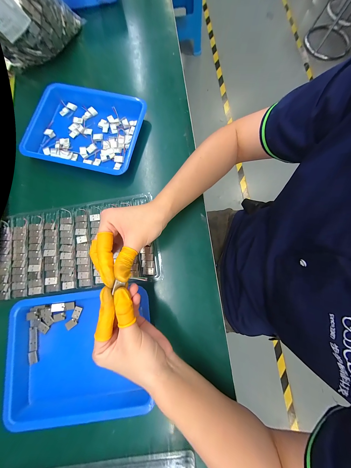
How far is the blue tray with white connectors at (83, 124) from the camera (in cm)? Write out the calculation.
Opposite edges: (31, 118), (136, 141)
True span: about 21.8 cm
Apparent span = sqrt((136 - 31)^2 + (141 - 118)^2) = 107 px
Focal length: about 160 px
Depth = focal length * true span / apparent span = 160 * 21.8 / 107 = 32.6 cm
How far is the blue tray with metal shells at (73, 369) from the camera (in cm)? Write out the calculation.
Opposite edges: (2, 403), (153, 403)
True span: about 23.3 cm
Apparent span = 153 - 2 = 151 px
Depth = focal length * true span / apparent span = 160 * 23.3 / 151 = 24.7 cm
